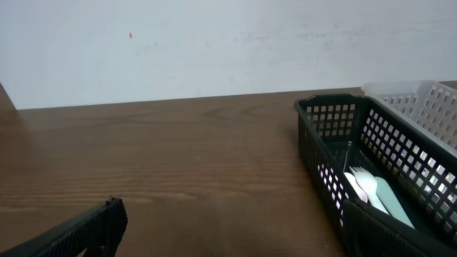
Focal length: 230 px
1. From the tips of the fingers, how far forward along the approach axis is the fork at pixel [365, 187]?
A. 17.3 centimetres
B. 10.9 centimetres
A. 17.3 centimetres
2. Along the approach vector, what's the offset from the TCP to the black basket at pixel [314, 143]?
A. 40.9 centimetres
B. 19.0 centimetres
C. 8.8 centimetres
B. 19.0 centimetres
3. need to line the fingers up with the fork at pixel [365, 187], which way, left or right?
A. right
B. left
A. right
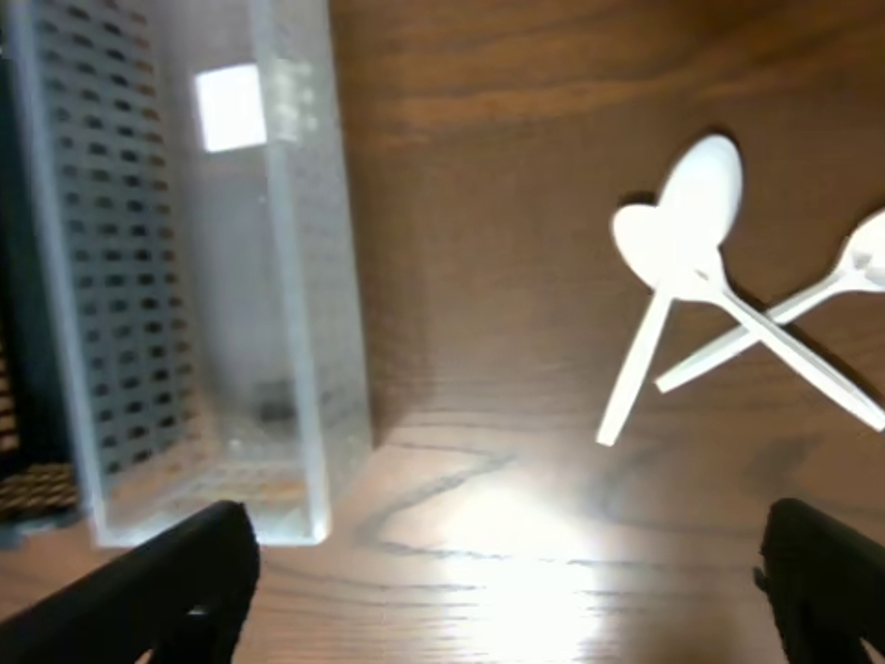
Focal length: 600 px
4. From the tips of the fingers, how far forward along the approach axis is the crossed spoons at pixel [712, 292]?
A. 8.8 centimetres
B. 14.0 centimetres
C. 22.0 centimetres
C. 22.0 centimetres
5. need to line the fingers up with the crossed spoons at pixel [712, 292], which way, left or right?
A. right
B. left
A. right
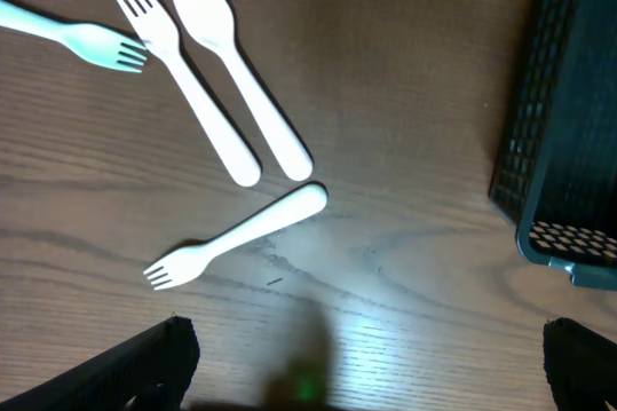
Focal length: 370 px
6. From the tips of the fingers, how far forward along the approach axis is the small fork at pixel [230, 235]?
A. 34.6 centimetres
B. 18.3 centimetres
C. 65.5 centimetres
B. 18.3 centimetres
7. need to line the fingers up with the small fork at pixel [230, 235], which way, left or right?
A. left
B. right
A. left
